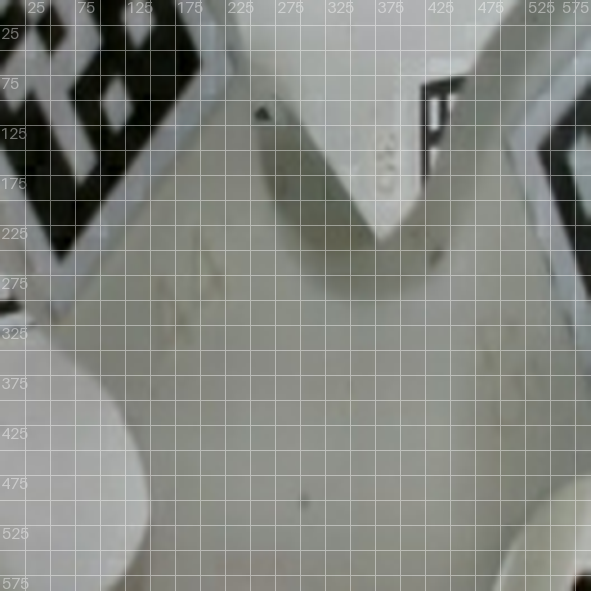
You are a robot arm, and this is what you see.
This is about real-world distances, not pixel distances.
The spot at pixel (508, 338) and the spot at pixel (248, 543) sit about 3.5 cm from each other.
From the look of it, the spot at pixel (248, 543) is 9.1 cm from the camera.
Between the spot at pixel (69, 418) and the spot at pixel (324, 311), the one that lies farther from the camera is the spot at pixel (69, 418).
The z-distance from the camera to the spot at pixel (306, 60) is 18.6 cm.
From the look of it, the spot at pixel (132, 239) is 8.2 cm from the camera.
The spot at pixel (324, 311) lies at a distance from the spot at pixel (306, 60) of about 10.6 cm.
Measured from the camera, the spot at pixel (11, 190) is 7.9 cm away.
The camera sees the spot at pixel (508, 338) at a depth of 8.8 cm.
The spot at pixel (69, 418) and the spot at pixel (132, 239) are 11.9 cm apart.
